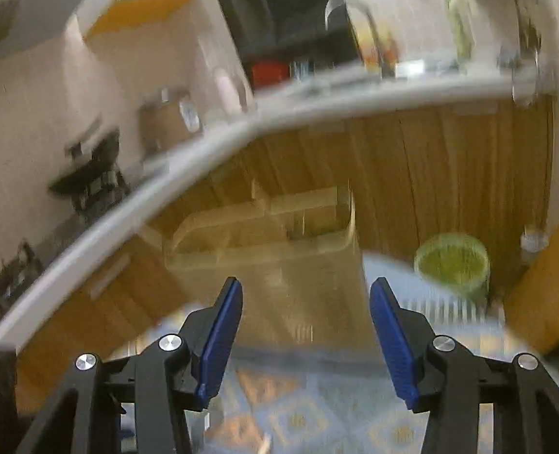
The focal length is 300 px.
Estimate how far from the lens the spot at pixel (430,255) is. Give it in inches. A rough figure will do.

Depth: 41 in.

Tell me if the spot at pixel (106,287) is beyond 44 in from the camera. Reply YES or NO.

NO

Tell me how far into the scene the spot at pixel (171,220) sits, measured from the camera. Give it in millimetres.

The camera is 805 mm from the spot at pixel (171,220).

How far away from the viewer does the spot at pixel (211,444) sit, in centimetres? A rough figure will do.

25 cm from the camera.

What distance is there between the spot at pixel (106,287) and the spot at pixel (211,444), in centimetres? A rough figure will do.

I'd say 52 cm.

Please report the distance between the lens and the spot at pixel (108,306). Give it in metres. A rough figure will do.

About 0.63 m from the camera.

